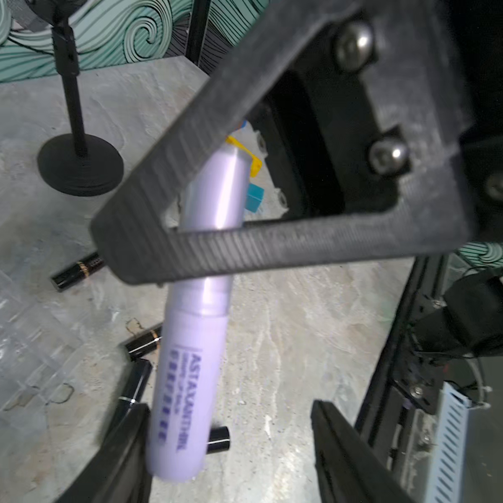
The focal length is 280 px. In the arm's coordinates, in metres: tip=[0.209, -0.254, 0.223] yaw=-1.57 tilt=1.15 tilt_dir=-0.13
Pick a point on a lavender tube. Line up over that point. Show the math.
Lavender tube: pixel (184, 392)
Going straight down, the gripper lands at: (164, 465)
Error right in the picture ≈ -0.020 m (measured in the arm's xy plane; from this camera angle, the point appears right of the landing spot)
Error up in the picture ≈ -0.001 m
Picture right, in the arm's axes = (cos(yaw), sin(yaw)) = (cos(-1.57), sin(-1.57)) = (0.001, -1.000)
Picture up, in the arm's axes = (-sin(yaw), cos(yaw)) = (1.000, 0.001)
Move = error right × picture right + error up × picture up = -0.020 × (0.001, -1.000) + (-0.001) × (1.000, 0.001) = (-0.001, 0.020) m
Target = tip + move = (0.209, -0.254) + (-0.001, 0.020) = (0.208, -0.234) m
Distance to move = √((-0.001)² + 0.020²) = 0.02002 m
Already lined up (within 0.02 m)? 0.02002 ≥ 0.02, so no
